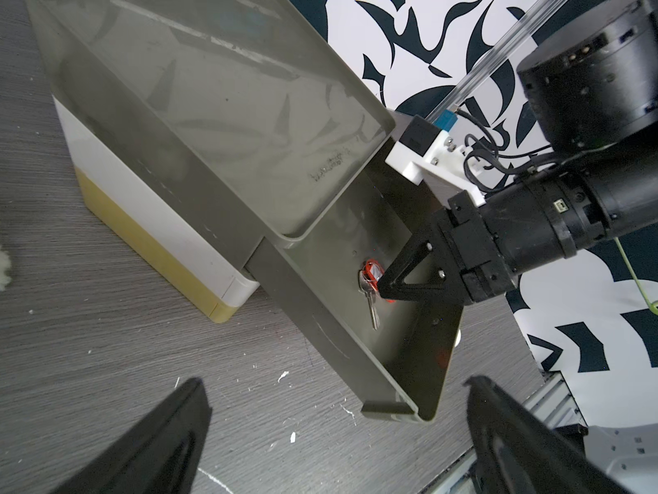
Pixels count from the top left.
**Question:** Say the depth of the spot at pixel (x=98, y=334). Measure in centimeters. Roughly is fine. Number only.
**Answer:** 27

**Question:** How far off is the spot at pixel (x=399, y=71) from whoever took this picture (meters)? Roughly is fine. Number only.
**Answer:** 0.70

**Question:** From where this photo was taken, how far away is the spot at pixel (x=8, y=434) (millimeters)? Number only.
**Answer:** 218

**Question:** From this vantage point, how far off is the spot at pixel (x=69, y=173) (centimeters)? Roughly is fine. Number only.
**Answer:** 30

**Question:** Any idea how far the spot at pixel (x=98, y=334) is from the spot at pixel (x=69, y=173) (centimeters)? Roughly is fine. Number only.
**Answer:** 17

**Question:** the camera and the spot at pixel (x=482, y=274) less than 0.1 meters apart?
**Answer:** no

